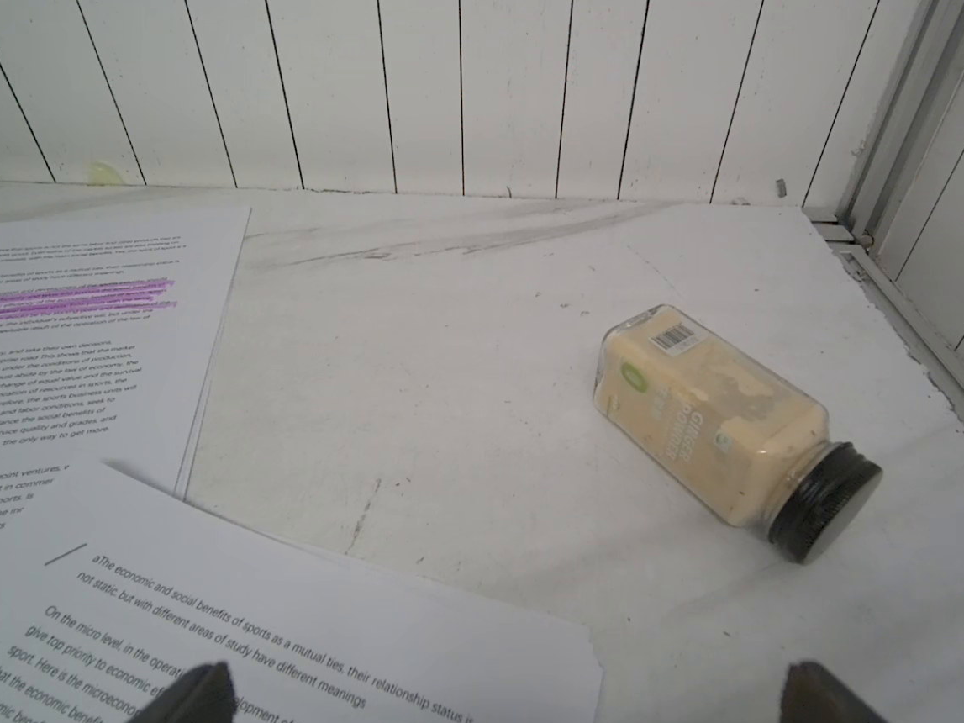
Operator: If the photo were mistakenly rotated 180 degrees and then flipped left-to-right, which side of centre would the spice jar be on, right or left?
[1] right
[2] left
Robot: [1]
Operator: Would the spice jar survive a crop that discards everything to the right of the gripper?
[1] yes
[2] no
Robot: [2]
